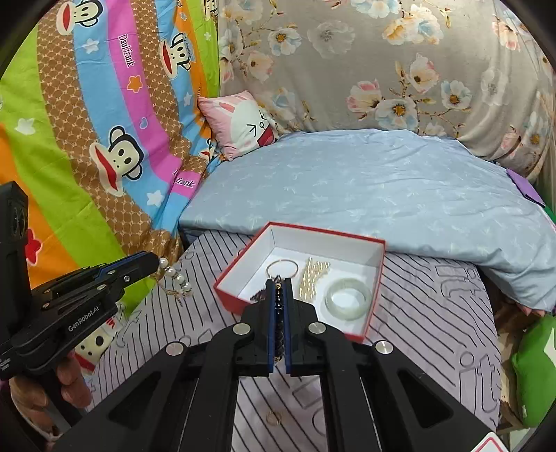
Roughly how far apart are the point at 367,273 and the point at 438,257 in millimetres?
159

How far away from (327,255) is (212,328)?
25.1cm

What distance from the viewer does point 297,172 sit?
27.53 inches

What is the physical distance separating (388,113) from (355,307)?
98.1 centimetres

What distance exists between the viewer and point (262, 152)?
3.138ft

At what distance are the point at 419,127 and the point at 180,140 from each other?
3.666 feet

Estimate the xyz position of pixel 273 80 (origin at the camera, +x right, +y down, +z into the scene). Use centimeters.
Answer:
(-3.0, -80.0, 92.1)

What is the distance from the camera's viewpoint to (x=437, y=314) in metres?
0.256

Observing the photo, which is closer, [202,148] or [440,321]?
[440,321]

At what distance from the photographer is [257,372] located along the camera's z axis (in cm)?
6.5

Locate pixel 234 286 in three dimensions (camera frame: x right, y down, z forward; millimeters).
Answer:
(-79, 91, 364)

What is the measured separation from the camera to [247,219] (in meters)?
0.515

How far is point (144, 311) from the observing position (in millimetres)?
363

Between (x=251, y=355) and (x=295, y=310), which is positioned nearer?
(x=251, y=355)

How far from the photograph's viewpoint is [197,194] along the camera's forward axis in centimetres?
69.5

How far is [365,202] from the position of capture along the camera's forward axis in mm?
490

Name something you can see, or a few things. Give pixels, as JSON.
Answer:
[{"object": "thin gold ring", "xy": [274, 417]}, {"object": "pale green jade bangle", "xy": [348, 299]}, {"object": "thin metal hoop bangle", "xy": [282, 268]}, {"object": "dark beaded bracelet", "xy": [278, 302]}]

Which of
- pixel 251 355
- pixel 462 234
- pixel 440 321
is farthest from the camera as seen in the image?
pixel 462 234
